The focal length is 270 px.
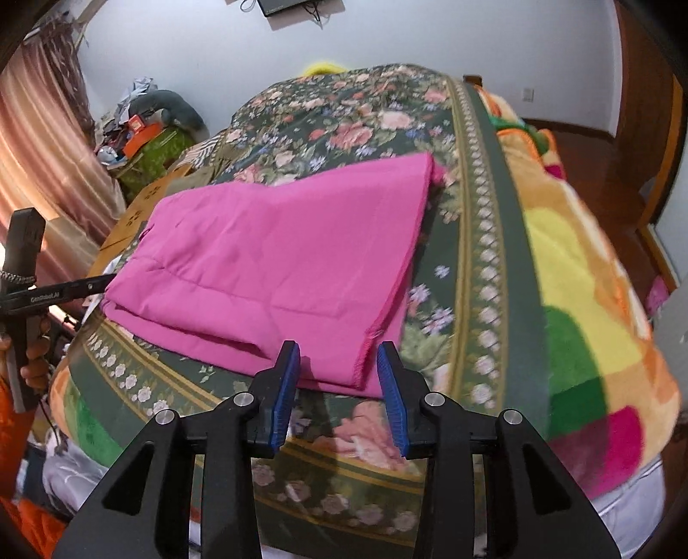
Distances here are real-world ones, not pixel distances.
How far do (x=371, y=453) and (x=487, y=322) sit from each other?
108mm

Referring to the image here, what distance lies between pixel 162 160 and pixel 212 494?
5.933 feet

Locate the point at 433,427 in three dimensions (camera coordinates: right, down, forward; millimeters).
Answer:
(29, 42, 67)

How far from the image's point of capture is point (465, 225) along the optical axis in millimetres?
207

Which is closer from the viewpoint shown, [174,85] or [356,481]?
[356,481]

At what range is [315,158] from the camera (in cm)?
35.2

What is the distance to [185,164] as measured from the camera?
2.972 ft

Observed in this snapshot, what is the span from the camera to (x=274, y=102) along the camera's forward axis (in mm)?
620

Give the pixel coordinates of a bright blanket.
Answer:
(581,258)

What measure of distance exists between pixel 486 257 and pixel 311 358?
152 mm

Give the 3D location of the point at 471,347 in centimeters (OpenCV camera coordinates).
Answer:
(8.1, 3.7, 14.2)

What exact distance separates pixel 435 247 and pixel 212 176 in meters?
0.586

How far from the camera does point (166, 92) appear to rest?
1.098 m

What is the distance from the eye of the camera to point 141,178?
1277 millimetres

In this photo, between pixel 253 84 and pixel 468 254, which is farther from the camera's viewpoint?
pixel 253 84

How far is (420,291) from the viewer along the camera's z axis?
17.3 centimetres

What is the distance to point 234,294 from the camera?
0.162 metres

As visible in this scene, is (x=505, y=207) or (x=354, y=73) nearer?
(x=505, y=207)

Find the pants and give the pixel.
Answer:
(280, 258)
